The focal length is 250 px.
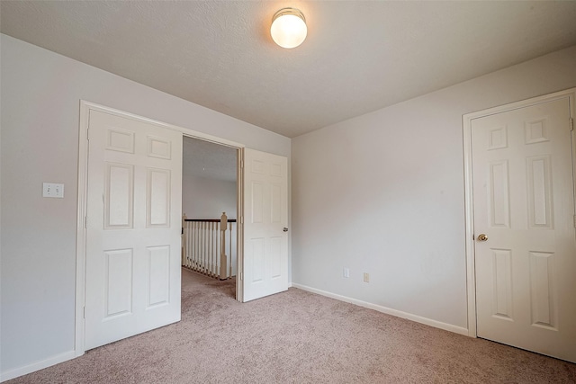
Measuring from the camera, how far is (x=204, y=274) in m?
4.88

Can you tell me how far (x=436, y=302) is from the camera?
2508 millimetres

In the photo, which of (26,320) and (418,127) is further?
(418,127)

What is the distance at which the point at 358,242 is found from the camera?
3.17 metres

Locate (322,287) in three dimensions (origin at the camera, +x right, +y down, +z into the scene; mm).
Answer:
(489, 1346, 3547)

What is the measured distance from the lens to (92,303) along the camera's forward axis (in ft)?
6.86

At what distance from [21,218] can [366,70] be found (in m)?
2.92

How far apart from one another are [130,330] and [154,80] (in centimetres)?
233

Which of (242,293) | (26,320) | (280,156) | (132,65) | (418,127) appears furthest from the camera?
(280,156)

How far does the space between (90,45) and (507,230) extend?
146 inches

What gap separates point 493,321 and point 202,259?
4467 mm

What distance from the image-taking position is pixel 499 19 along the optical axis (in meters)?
1.63

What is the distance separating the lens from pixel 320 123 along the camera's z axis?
3.50 m

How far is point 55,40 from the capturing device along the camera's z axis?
1.84 metres

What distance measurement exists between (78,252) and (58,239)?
166 millimetres

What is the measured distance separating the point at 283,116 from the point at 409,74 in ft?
4.92

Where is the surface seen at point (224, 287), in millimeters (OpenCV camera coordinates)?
(-998, 1500, 3953)

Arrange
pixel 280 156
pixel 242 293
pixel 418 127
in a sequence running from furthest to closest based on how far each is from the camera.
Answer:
pixel 280 156
pixel 242 293
pixel 418 127

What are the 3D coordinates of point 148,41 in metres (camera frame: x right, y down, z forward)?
(-1.04, -1.11, 1.86)

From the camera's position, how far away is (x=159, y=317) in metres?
2.49

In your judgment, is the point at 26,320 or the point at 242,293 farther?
the point at 242,293

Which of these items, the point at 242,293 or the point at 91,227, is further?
the point at 242,293

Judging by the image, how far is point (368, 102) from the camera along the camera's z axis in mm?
2832
